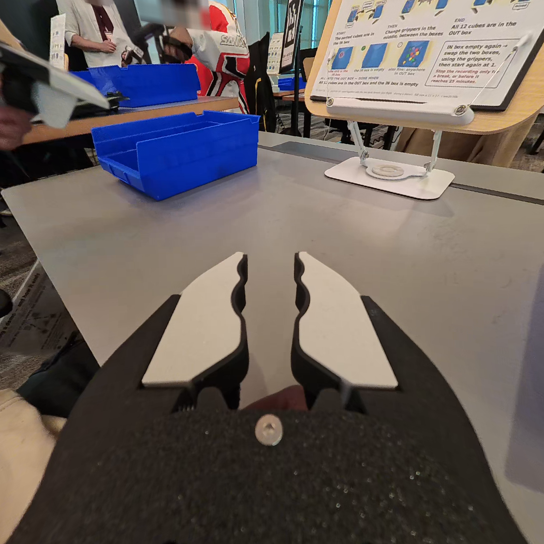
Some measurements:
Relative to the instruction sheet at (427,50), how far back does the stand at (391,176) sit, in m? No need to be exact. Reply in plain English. 0.14 meters farther.
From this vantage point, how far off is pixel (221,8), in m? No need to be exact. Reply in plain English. Close to 0.96 meters.
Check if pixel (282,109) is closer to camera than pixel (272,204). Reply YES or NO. NO.
